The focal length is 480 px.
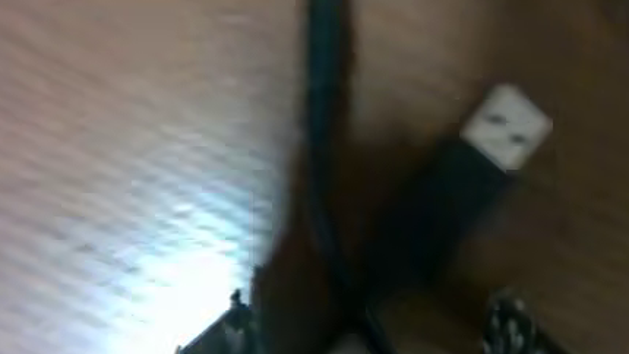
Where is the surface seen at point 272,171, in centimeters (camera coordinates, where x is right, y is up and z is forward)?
(-0.8, 0.1, 9.8)

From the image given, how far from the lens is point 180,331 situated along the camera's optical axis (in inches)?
4.10

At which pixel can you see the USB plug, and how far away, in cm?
[505,132], 9.2 cm

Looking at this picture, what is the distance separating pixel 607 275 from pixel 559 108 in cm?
3.7

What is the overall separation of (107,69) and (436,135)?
67 mm

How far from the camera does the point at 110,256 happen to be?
104 mm

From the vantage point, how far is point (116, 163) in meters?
0.101

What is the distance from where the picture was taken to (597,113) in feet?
0.295

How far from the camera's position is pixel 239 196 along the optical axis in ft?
0.326

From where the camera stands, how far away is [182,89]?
0.098 m

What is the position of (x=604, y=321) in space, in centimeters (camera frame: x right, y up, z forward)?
(6.1, -3.1, 9.5)

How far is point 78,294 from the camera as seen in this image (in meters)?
0.105

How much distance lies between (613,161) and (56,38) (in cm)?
11.5

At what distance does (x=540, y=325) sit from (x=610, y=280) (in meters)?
0.017

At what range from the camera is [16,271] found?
0.106 meters
